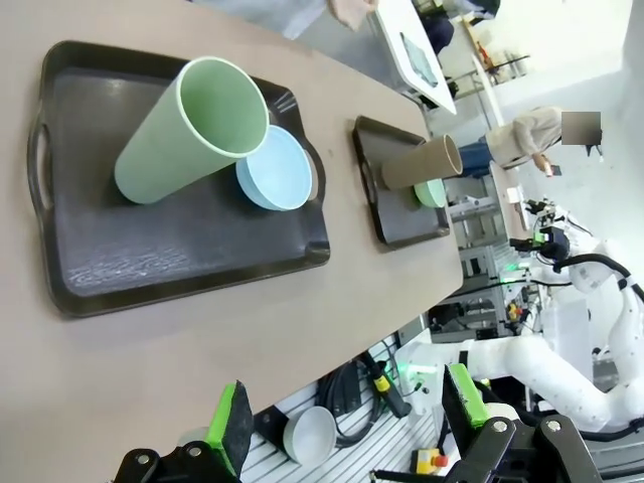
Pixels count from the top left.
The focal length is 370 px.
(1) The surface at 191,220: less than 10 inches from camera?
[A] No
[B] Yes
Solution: A
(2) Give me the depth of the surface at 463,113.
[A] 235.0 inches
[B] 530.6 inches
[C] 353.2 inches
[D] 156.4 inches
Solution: D
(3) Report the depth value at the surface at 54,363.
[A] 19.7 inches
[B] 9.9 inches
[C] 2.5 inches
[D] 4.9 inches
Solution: B
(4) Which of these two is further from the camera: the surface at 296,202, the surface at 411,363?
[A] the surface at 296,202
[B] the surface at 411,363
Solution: B
